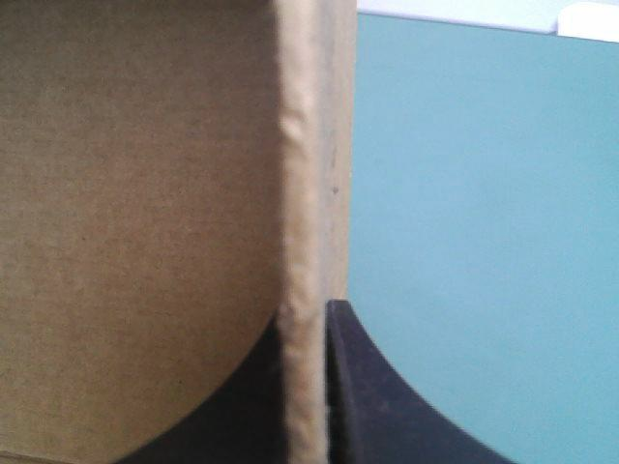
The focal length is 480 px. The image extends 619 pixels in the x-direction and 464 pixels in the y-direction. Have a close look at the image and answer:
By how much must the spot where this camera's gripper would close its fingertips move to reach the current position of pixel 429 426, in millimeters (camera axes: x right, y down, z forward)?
(16, -1, -54)

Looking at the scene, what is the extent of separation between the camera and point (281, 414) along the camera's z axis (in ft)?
0.235

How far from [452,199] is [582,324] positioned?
13.1 cm

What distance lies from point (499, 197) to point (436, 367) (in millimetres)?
141

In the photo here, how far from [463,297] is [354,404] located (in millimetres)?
312

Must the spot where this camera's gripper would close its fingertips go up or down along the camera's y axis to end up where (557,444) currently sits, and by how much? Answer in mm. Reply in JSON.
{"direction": "down", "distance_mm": 133}

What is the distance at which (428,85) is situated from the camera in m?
0.402

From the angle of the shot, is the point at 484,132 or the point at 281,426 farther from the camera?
the point at 484,132

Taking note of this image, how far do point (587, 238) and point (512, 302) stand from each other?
0.079 metres

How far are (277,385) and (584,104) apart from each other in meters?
0.408

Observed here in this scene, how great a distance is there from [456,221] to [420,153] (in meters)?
0.062

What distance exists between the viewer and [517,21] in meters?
0.424

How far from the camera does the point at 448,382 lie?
0.351 metres

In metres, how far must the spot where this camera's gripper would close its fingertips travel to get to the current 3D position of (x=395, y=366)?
0.253

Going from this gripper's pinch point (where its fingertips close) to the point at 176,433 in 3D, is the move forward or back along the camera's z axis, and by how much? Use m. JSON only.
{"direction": "back", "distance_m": 0.057}

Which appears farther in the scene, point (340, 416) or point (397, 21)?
point (397, 21)

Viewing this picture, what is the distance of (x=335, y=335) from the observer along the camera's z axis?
98mm

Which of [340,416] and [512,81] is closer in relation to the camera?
[340,416]

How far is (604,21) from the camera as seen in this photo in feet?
1.384

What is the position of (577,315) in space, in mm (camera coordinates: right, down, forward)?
(201, 79, 360)

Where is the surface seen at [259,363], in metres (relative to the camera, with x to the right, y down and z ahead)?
(-0.009, 0.028, 0.087)

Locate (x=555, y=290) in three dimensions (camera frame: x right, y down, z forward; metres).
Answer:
(0.187, 0.061, 0.364)

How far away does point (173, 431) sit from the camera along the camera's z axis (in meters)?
0.066

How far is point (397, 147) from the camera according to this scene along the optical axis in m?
0.392

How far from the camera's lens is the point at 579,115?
0.394m
